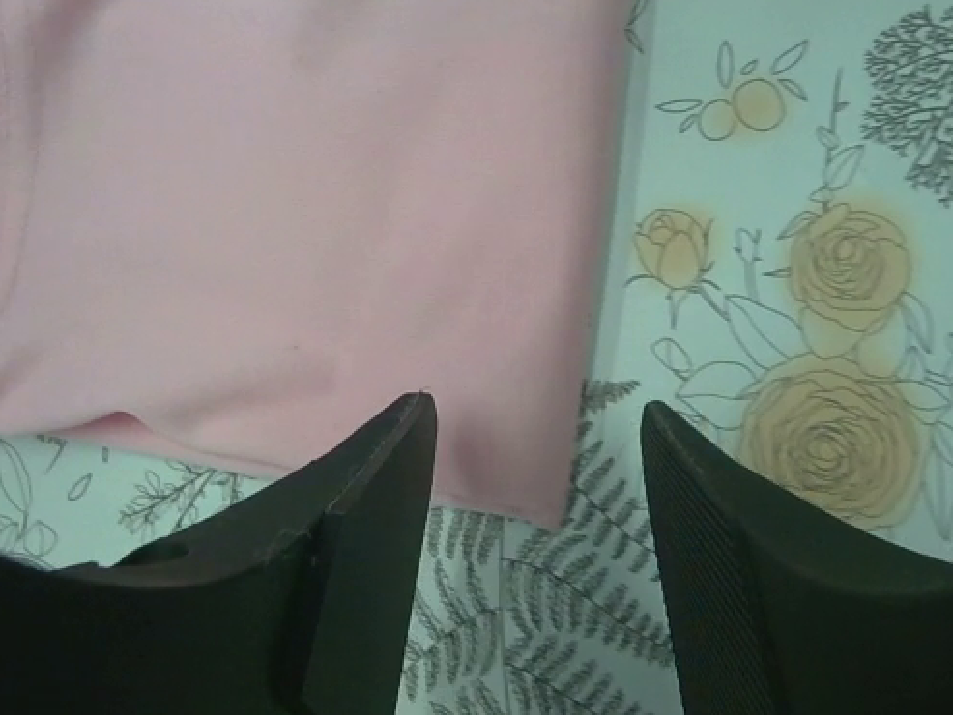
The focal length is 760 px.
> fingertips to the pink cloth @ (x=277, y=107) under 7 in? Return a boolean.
True
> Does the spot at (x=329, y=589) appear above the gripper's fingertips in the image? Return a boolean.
False
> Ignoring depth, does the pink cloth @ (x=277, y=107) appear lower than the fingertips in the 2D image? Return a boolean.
False
